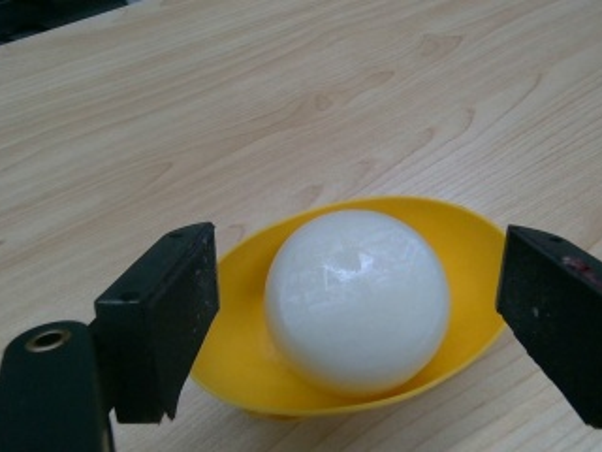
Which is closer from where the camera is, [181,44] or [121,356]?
[121,356]

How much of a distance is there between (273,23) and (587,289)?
1.020 ft

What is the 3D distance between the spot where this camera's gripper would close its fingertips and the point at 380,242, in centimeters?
3.4

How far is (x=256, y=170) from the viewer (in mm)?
246

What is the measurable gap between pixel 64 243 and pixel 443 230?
0.195 meters

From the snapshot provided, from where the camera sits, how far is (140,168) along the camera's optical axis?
0.250 meters

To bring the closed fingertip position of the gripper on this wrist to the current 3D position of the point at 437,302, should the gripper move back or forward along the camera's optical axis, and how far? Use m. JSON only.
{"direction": "forward", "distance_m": 0.021}

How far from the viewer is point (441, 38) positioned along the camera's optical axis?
0.302m

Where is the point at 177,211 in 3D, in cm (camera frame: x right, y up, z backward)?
(-6.9, 0.8, -23.3)

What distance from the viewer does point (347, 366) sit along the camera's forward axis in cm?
12.8

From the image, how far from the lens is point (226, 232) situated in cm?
22.4

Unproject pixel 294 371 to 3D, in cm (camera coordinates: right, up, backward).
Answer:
(-0.2, -5.0, -13.9)

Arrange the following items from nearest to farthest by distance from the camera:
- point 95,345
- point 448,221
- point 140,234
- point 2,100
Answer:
point 95,345, point 448,221, point 140,234, point 2,100

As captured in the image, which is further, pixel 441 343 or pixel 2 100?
pixel 2 100

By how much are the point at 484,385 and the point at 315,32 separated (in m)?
0.265

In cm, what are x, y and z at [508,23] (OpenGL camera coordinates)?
(16.2, 15.7, -30.8)

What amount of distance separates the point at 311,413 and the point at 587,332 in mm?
83

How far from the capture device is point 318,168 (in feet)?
0.801

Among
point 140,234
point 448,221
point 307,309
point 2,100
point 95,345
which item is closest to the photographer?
point 95,345

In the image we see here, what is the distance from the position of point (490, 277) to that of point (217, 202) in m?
0.148

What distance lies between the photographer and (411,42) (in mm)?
301

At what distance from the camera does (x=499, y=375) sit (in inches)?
7.08

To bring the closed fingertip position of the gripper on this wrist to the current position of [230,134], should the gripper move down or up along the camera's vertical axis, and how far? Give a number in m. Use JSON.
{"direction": "up", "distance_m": 0.065}

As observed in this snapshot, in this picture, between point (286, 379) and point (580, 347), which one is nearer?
point (580, 347)

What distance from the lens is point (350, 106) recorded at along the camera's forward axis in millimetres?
269

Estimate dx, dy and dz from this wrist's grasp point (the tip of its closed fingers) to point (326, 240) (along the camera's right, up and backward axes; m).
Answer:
(-0.005, 0.003, -0.034)

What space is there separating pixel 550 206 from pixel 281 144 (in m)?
0.161
